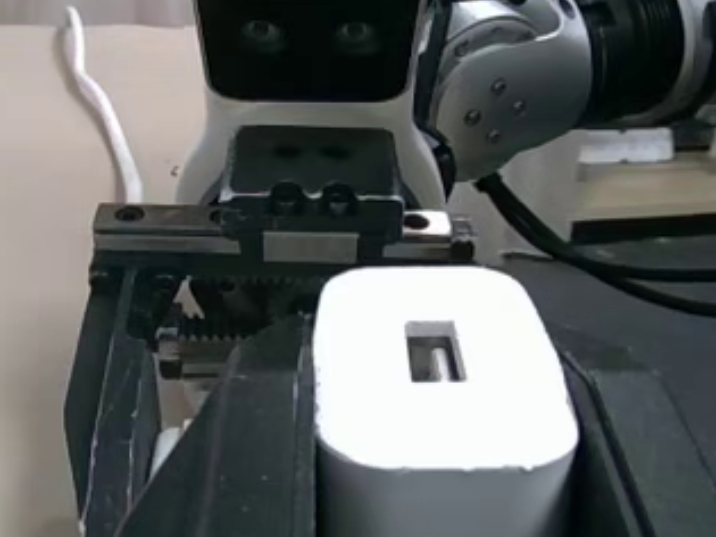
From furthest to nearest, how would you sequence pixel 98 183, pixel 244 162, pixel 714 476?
pixel 98 183 > pixel 244 162 > pixel 714 476

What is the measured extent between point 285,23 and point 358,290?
84 millimetres

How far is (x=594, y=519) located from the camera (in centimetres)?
7.0

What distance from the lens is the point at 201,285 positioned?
0.185 meters

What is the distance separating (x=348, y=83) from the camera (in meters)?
0.177

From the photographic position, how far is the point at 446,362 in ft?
0.278

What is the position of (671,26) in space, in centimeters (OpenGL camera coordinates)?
(10.1, 7.8, -29.3)

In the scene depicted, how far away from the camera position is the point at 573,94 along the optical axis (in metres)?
0.290

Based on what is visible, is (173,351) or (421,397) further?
(173,351)

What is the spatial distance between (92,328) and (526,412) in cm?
11.0

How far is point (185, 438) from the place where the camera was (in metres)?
0.072

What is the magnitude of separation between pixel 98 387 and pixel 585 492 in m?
0.104

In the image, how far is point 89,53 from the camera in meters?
0.578

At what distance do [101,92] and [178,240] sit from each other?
33.9cm

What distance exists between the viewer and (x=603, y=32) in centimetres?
28.6

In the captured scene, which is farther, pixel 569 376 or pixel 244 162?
pixel 244 162

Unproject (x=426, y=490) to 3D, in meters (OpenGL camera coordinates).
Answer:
(0.005, -0.017, -0.070)
